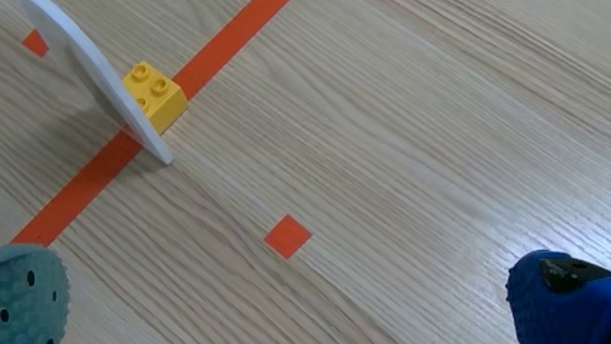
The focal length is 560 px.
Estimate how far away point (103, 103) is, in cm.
31.9
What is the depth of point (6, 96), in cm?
35.1
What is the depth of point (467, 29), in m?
0.344
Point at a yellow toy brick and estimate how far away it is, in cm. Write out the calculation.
Pixel: (162, 97)
Edges: (131, 72), (176, 117)
Span in the image = √((176 - 131)² + (117 - 72)²) = 64 px
Physical span ≈ 3.5 cm
Distance = focal length · physical span / span in the image = 560 · 3.5 / 64 = 30.6 cm
